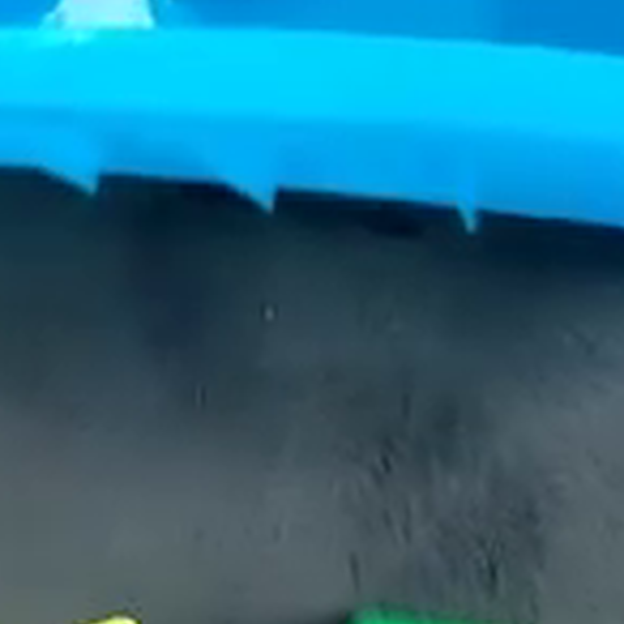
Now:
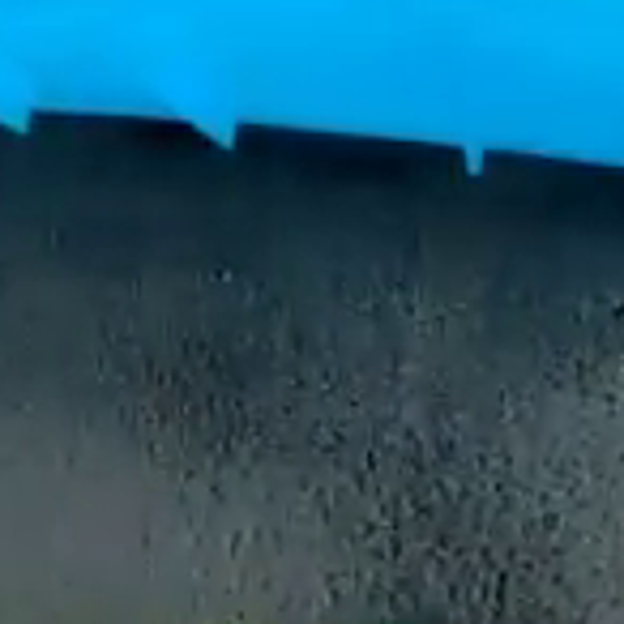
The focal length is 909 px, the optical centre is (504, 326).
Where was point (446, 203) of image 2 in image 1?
[448, 251]
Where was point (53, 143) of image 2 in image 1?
[110, 198]
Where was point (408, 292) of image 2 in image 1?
[417, 326]
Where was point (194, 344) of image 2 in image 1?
[238, 369]
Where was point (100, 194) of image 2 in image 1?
[156, 242]
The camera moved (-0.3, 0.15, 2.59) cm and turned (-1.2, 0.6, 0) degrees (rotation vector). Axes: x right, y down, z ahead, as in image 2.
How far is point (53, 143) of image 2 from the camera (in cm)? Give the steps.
In image 1: (110, 198)
Lens distortion: too large to triangulate
Depth by eye ≈ 12.4 cm
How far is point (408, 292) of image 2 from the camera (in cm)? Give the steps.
In image 1: (417, 326)
Lens distortion: small
Without the rotation = (417, 326) rotated by (1.2, -0.6, 0) degrees = (407, 307)
Disparity in y = 307 − 292 = 15 px
Pixels from centre = 307 − 326 = -19 px
Depth = (focal length × move down − pixels from centre × move ahead) ÷ disparity = (909 × 0.15 − (-19) × 2.59) ÷ 15 = (136.35 − (-49.21)) ÷ 15 = 185.56 ÷ 15 = 12.4 cm
